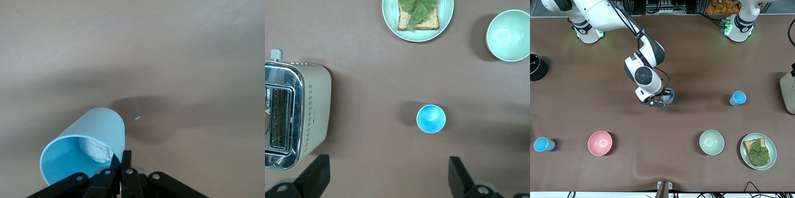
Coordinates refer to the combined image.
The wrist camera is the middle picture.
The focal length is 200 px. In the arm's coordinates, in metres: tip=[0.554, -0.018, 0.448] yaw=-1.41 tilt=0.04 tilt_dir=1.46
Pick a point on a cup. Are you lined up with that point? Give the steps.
Cup: at (430, 118)
Where the gripper would land: (405, 99)
Error right in the picture ≈ 0.074 m
Error up in the picture ≈ -0.054 m
Picture right, in the arm's axes = (cos(yaw), sin(yaw)) = (cos(-1.41), sin(-1.41)) = (0.160, -0.987)
Picture up, in the arm's axes = (-sin(yaw), cos(yaw)) = (0.987, 0.160)
Move = error right · picture right + error up · picture up = 0.074 · (0.160, -0.987) + (-0.054) · (0.987, 0.160) = (-0.041, -0.082) m
Target = tip + move = (0.554, -0.018) + (-0.041, -0.082) = (0.513, -0.100) m
Length of the move = √((-0.041)² + (-0.082)²) = 0.092 m
Lined up (within 0.02 m)? 0.092 ≥ 0.02, so no
